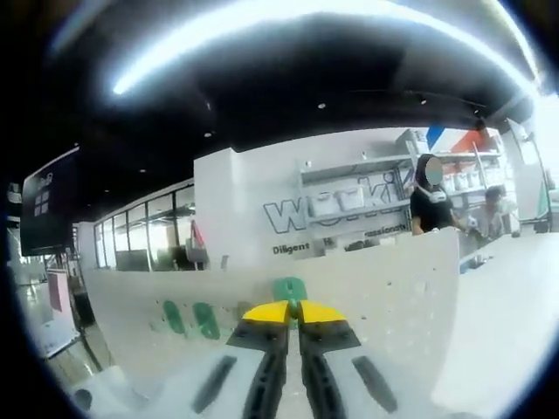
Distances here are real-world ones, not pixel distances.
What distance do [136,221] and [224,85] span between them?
439.0cm

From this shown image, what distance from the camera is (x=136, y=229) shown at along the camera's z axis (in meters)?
3.698

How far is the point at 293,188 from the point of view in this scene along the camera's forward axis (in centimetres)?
269.9

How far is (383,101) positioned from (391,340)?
2.826m

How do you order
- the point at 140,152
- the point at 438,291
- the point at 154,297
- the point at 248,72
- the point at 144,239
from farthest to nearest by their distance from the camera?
the point at 144,239 > the point at 140,152 > the point at 248,72 > the point at 154,297 > the point at 438,291

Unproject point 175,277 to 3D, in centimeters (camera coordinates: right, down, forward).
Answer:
(-12.2, 6.6, 15.9)

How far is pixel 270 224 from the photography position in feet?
8.838

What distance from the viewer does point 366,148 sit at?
2.591m

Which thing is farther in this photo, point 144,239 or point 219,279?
point 144,239

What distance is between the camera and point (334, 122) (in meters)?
2.494

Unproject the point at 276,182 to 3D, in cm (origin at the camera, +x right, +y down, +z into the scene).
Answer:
(-22.1, -46.9, 274.4)

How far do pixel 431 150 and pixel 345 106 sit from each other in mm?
1834

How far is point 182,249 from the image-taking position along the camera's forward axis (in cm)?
323.7

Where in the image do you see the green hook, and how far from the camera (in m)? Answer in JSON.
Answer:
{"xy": [288, 288], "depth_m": 0.149}

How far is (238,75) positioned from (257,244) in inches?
88.77

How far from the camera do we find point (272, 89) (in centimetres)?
175.0

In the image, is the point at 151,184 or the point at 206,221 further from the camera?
the point at 151,184

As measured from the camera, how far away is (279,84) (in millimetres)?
1682
